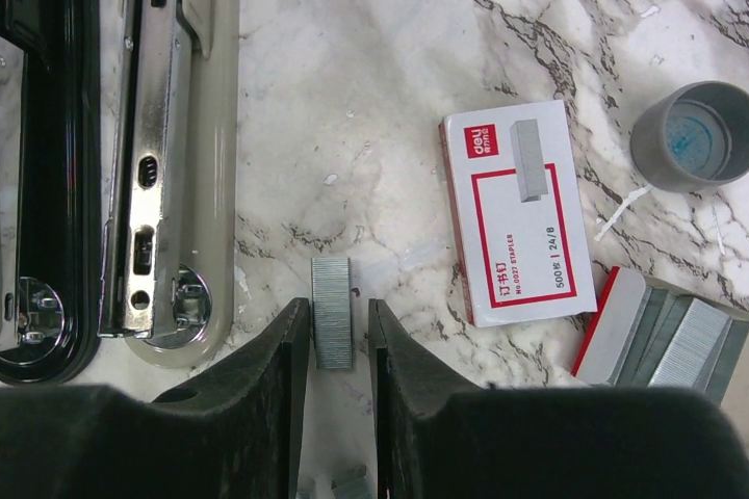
Question: In which direction and by how much should the end effector translate sideways to align with the red-and-white box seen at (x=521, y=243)? Answer in a sentence.
Answer: I need to move sideways to line up with the red-and-white box, and the move is 5.7 centimetres right.

Question: Please report the distance between the lens and the red-and-white box. Answer in a sentence.
Answer: Looking through the camera, the red-and-white box is about 14.2 centimetres away.

